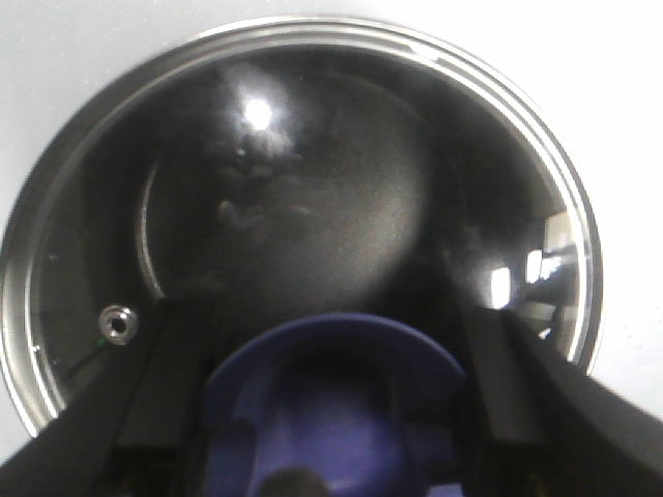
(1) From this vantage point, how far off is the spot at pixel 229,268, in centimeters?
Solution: The spot at pixel 229,268 sits about 22.1 centimeters away.
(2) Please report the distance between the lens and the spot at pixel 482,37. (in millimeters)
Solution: The camera is 218 millimeters from the spot at pixel 482,37.
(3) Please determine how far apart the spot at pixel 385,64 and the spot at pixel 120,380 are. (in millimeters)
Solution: The distance is about 151 millimeters.
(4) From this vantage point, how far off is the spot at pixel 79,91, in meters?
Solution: Roughly 0.209 meters from the viewpoint.
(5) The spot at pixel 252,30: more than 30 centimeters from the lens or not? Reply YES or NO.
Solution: NO.
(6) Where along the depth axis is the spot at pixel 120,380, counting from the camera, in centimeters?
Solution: 8.3 centimeters from the camera.
